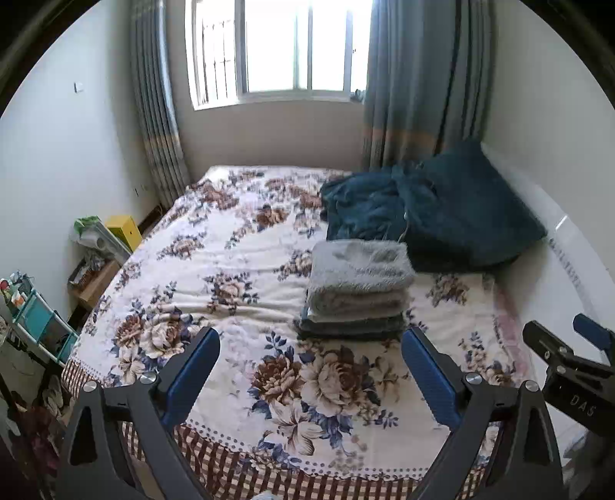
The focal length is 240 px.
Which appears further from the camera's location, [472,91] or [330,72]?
[330,72]

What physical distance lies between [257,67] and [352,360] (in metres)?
2.136

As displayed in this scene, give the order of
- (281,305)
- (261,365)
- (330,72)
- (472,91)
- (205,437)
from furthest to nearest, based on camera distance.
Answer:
1. (330,72)
2. (472,91)
3. (281,305)
4. (261,365)
5. (205,437)

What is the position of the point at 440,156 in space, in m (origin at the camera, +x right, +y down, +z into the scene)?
(0.747, -0.584, 1.109)

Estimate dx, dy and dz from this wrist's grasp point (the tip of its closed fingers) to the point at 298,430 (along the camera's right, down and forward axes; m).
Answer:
(-0.031, 0.424, 0.380)

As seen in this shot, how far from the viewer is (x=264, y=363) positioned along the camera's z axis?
0.653m

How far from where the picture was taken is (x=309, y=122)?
1588mm

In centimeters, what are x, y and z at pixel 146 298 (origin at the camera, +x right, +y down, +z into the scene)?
(-68.2, 16.3, 80.0)

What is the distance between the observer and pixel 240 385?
1.960ft

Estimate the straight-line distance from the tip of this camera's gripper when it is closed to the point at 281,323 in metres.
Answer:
0.660

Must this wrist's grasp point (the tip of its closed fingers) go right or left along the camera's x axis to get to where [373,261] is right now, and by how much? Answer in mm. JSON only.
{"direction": "right", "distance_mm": 182}

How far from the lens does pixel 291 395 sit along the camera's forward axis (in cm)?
58.5

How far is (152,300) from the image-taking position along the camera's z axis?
2.602 ft

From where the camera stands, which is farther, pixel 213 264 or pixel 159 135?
pixel 159 135

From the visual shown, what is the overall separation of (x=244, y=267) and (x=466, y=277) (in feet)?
3.236

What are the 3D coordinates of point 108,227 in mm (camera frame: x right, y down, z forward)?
(-1682, -265, 1415)

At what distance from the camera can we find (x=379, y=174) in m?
1.209

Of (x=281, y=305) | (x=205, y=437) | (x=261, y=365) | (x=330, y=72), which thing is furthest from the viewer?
(x=330, y=72)

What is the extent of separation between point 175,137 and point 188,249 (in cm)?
137.2

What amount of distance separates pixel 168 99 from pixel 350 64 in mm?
1527

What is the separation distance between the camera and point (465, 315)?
30.50 inches

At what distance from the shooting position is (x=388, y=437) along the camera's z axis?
0.486 metres

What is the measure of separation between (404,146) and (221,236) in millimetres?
1409

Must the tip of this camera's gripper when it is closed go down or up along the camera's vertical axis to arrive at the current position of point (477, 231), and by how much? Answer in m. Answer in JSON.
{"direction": "up", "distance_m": 0.157}

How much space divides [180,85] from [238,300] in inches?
76.89

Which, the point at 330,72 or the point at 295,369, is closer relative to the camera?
the point at 295,369

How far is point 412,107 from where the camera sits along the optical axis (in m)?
1.283
